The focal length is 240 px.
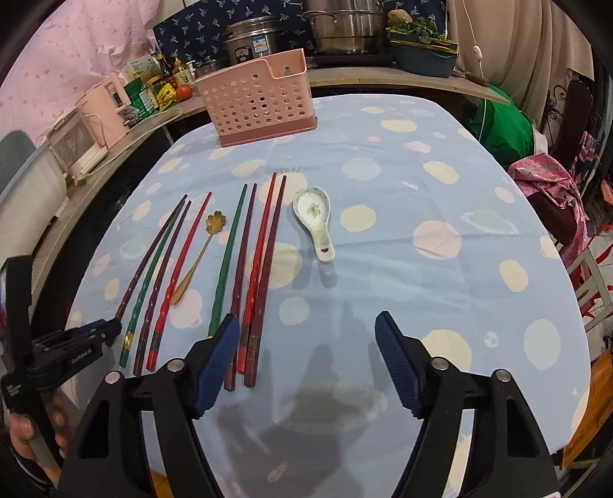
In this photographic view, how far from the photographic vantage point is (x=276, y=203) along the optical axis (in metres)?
0.257

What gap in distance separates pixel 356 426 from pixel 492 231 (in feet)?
0.708

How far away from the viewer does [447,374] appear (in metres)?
0.065

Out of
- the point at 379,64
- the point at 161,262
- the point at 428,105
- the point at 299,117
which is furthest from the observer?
the point at 379,64

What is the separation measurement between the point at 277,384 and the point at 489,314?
17.2 cm

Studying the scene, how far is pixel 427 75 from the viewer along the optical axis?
50.4 cm

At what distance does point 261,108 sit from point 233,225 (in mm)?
225

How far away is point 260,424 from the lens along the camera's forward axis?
0.134m

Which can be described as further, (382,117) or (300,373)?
(382,117)

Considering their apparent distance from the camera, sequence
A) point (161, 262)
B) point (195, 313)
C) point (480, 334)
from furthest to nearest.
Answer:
point (161, 262) → point (195, 313) → point (480, 334)

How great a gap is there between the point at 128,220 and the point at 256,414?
0.376m

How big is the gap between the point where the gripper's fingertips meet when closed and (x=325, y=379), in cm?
5.2

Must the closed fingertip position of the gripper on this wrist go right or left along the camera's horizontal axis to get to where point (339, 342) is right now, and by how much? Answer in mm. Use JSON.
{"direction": "right", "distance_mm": 21}

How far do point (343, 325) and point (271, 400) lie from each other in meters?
0.077

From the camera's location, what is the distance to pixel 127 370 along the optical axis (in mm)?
169

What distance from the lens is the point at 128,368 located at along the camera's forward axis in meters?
0.170

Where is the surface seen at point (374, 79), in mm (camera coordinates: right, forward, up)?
(173, 472, 465)

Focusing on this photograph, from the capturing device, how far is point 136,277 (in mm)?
238

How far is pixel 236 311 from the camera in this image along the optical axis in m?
0.189

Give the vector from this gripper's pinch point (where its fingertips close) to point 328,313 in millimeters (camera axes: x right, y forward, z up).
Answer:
(14, 47, -6)

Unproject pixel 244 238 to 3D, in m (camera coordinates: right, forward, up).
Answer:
(-0.064, 0.234, 0.019)

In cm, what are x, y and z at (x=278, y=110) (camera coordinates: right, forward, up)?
(-4.9, 34.0, 24.4)

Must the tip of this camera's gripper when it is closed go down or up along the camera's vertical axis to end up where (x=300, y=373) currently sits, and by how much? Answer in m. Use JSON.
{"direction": "down", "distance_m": 0.045}

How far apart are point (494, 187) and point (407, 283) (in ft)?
0.646

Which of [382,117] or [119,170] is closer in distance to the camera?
[382,117]

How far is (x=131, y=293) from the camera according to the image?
8.87 inches
